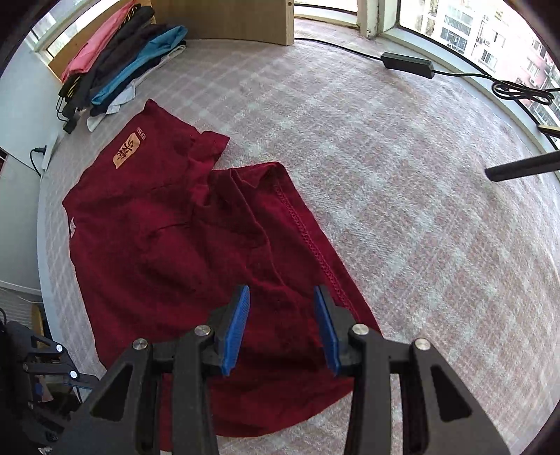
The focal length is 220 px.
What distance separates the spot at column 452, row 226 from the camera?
119 millimetres from the camera.
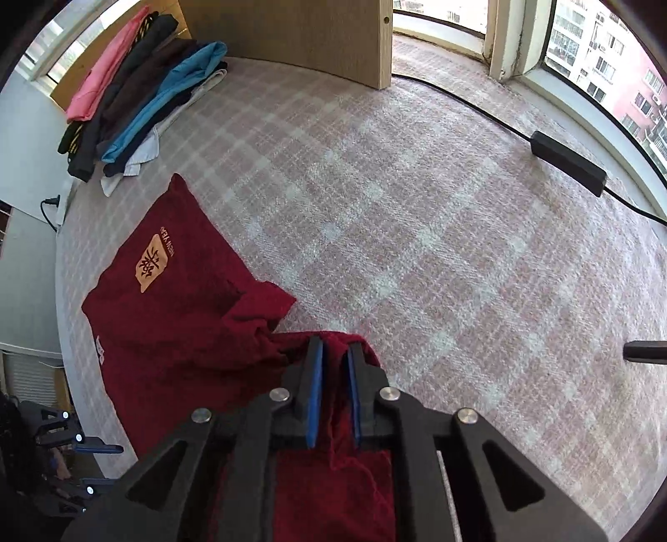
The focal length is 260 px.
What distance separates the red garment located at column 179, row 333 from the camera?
151 millimetres from the camera.
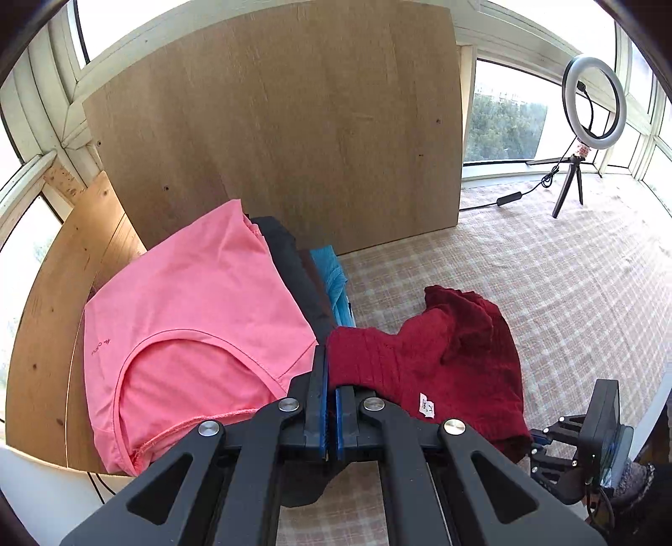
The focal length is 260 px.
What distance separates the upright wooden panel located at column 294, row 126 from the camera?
273 millimetres from the camera.
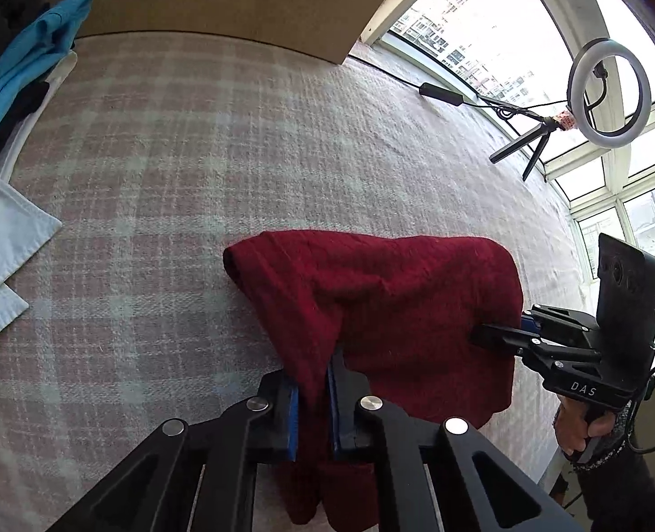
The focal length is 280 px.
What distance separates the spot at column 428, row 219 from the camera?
217 millimetres from the camera.
